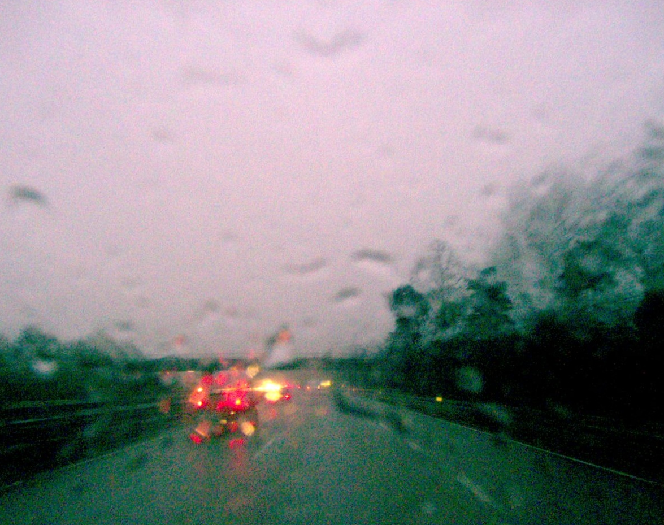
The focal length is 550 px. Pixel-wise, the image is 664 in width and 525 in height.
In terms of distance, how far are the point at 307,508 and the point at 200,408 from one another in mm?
9068

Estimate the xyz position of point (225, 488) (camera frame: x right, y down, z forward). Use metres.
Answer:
(-1.56, 3.20, 7.49)

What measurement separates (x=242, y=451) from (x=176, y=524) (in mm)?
9071

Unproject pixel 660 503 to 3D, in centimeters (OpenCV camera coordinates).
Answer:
(438, 312, 686)

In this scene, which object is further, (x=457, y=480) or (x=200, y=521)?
(x=457, y=480)

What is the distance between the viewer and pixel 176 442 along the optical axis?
47.2 feet

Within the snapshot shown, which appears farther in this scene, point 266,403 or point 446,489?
point 266,403

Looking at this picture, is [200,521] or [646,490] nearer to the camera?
[200,521]

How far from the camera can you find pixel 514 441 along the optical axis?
1512 centimetres

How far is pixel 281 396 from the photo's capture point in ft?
141

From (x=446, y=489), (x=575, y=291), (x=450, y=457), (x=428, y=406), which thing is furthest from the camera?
(x=575, y=291)

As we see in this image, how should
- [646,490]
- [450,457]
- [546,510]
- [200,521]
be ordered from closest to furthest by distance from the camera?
[200,521] < [546,510] < [646,490] < [450,457]

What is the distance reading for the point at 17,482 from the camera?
852 centimetres

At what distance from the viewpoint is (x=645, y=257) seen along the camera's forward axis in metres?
32.9

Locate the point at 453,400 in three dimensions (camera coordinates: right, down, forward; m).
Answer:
(6.64, 7.35, 29.15)

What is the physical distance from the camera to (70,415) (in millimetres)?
13455

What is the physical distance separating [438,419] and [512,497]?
23124mm

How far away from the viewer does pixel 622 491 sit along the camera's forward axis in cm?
754

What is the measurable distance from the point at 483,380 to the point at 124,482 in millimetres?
35777

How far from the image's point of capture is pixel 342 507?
21.1 ft

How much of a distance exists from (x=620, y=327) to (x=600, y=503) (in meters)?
34.4

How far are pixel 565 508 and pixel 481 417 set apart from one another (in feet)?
54.0

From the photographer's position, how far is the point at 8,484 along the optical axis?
8434 mm
